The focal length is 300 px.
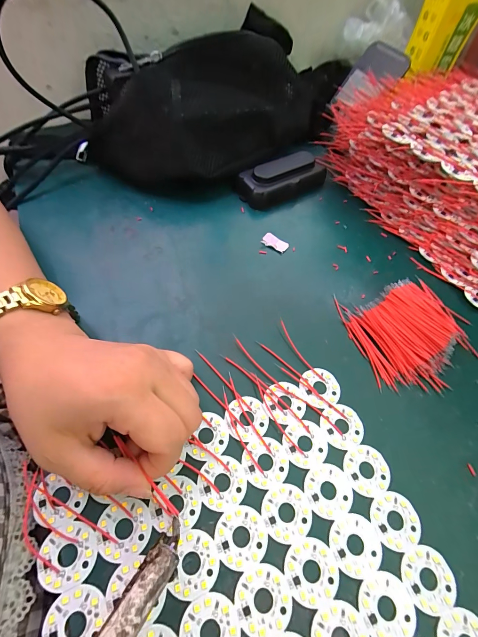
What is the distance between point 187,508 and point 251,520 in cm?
4.0

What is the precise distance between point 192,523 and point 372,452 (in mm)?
127

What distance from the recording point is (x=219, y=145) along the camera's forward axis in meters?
0.32

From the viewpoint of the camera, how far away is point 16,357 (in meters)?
0.18

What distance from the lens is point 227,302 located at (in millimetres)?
265

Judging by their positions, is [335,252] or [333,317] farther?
[335,252]

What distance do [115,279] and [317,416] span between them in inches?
8.12

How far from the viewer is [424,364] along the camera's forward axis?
245 mm

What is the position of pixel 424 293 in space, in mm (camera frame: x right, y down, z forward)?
(175, -23, 286)

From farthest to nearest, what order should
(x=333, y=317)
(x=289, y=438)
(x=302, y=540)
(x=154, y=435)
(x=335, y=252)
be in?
(x=335, y=252) → (x=333, y=317) → (x=289, y=438) → (x=302, y=540) → (x=154, y=435)

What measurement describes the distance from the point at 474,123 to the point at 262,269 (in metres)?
0.26

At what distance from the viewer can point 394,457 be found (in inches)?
8.31

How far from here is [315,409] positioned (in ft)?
0.74

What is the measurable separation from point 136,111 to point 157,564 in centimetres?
36.7

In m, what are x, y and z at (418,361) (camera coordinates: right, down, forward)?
(0.145, 0.035, 0.245)

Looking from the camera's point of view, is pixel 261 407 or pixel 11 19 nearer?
pixel 261 407

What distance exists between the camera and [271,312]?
264 mm

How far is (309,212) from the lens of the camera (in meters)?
0.34

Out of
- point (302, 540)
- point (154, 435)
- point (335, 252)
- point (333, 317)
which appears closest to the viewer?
point (154, 435)

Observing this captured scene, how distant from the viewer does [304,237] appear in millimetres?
318

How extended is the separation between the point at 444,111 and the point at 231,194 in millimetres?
232

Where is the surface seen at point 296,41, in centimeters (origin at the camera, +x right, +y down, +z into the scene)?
(8.6, -41.6, 45.5)

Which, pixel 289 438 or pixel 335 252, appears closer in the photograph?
pixel 289 438
